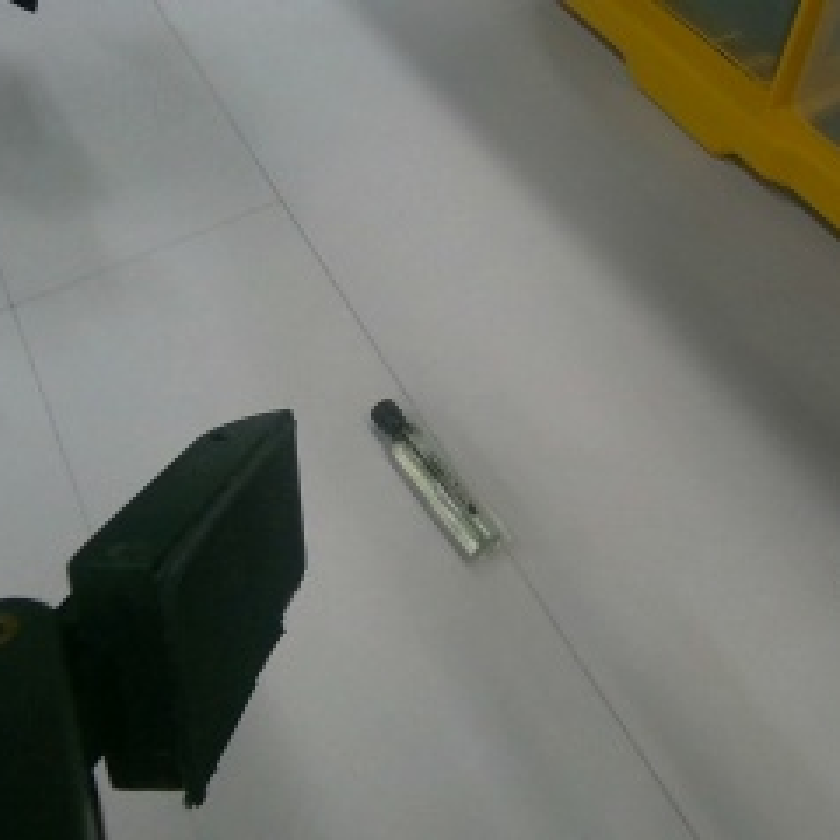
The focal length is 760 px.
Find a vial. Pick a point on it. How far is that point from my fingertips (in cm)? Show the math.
Where the fingertips would meet: at (566, 463), depth ≈ 11.2 cm
Vial: at (439, 481), depth ≈ 20.4 cm
Forward = object depth − fingertip depth = 20.4 − 11.2 = 9.2 cm
Right of the fingertips ≈ -2.7 cm
Down from the fingertips ≈ 1.0 cm
Straight-line distance = √(forward² + right² + down²) = √(9.2² + (-2.7)² + 1.0²) = 9.6 cm
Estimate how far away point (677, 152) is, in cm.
28.0
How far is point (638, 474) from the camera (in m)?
0.212
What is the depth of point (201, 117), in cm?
28.6
